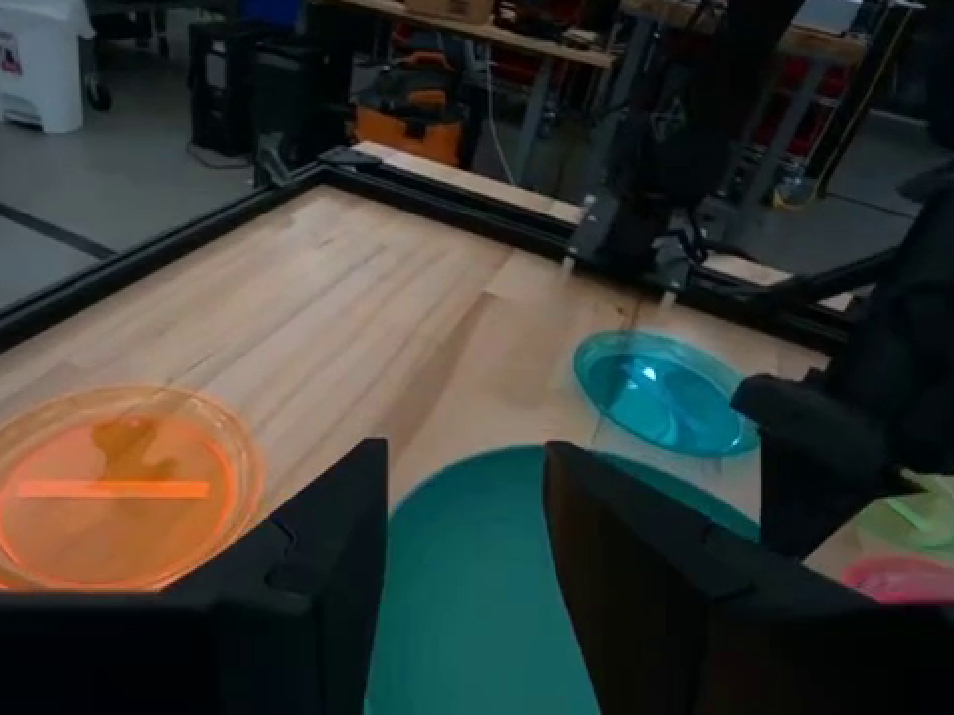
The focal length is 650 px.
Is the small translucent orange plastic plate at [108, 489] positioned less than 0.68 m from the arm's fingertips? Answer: yes
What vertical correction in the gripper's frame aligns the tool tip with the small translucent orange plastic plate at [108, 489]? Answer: down by 0.137 m
